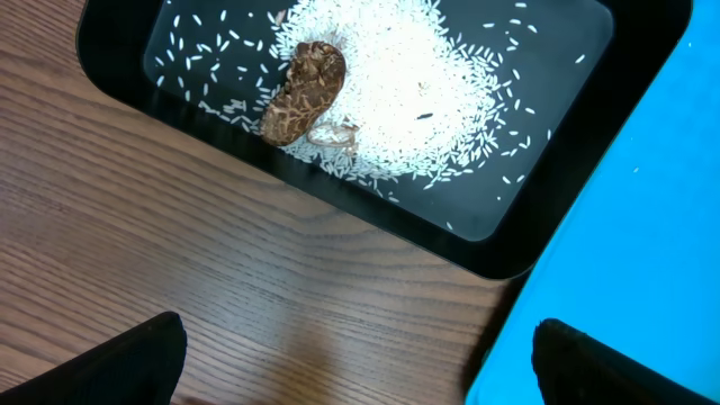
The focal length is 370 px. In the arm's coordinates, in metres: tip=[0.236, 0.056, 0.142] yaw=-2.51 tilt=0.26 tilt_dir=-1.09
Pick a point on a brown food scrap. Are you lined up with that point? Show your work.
Brown food scrap: pixel (305, 90)
Going straight down, the gripper lands at: (351, 218)
Gap right in the image ≈ -0.025 m
Gap up in the image ≈ 0.072 m
Image right, in the arm's axes = (cos(yaw), sin(yaw)) = (cos(-2.51), sin(-2.51)) = (-0.807, -0.590)
Image up, in the arm's axes = (-sin(yaw), cos(yaw)) = (0.590, -0.807)
Move = gap right * image right + gap up * image up = -0.025 * (-0.807, -0.590) + 0.072 * (0.590, -0.807) = (0.063, -0.043) m
Target = tip + move = (0.236, 0.056) + (0.063, -0.043) = (0.299, 0.013) m
Length of the move = sqrt(0.063^2 + (-0.043)^2) = 0.076 m
Lined up (within 0.02 m)? 0.076 >= 0.02, so no
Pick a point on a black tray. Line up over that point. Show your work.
Black tray: pixel (495, 253)
Going straight down, the gripper lands at: (351, 218)
Gap right in the image ≈ 0.096 m
Gap up in the image ≈ -0.028 m
Image right, in the arm's axes = (cos(yaw), sin(yaw)) = (cos(-2.51), sin(-2.51)) = (-0.807, -0.590)
Image up, in the arm's axes = (-sin(yaw), cos(yaw)) = (0.590, -0.807)
Move = gap right * image right + gap up * image up = 0.096 * (-0.807, -0.590) + (-0.028) * (0.590, -0.807) = (-0.094, -0.034) m
Target = tip + move = (0.236, 0.056) + (-0.094, -0.034) = (0.142, 0.022) m
Length of the move = sqrt((-0.094)^2 + (-0.034)^2) = 0.100 m
Already lined up (within 0.02 m)? 0.100 >= 0.02, so no
